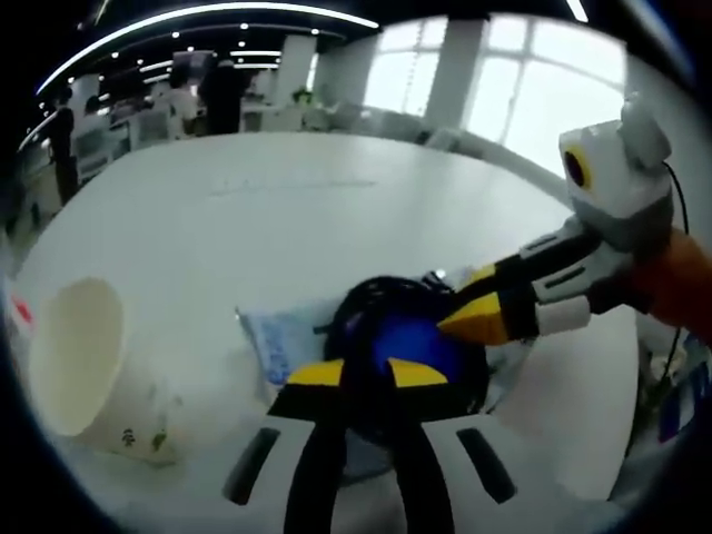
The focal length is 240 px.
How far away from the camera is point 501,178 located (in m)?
1.000

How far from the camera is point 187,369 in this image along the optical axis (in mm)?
103

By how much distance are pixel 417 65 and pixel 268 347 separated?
3.888 meters

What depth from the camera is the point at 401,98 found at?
9.828 feet

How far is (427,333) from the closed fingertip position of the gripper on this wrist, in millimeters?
51

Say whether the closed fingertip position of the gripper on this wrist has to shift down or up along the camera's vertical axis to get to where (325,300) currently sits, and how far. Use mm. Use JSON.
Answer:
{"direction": "up", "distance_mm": 23}

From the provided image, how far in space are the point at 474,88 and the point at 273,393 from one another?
308.4 cm

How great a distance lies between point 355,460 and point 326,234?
0.212m

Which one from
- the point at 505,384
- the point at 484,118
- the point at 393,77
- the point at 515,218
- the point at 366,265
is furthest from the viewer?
the point at 393,77

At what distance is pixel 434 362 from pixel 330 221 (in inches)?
7.83

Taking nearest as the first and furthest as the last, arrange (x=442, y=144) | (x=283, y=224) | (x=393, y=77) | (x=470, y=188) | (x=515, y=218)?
(x=283, y=224) → (x=515, y=218) → (x=470, y=188) → (x=442, y=144) → (x=393, y=77)

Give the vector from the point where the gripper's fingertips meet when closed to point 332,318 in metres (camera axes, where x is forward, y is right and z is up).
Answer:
(0.030, -0.020, 0.012)

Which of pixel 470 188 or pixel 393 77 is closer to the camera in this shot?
pixel 470 188

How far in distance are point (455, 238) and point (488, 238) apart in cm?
7.8

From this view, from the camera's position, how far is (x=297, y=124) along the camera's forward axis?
257.1cm

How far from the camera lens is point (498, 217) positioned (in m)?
0.445

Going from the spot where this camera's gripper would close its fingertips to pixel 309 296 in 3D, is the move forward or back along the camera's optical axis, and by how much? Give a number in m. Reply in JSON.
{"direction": "forward", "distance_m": 0.053}

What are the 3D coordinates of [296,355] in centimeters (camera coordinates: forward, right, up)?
(12.1, -3.9, -5.3)

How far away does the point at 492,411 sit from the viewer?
120mm

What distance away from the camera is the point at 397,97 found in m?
3.046

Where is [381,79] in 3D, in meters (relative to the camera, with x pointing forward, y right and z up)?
(3.250, 0.274, 3.200)

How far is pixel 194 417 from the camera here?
82 mm

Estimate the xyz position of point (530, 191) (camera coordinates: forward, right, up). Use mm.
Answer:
(993, 874, 370)

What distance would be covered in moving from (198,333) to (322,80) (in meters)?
6.850

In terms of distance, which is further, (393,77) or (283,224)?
(393,77)

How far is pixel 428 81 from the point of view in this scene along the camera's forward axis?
2473mm
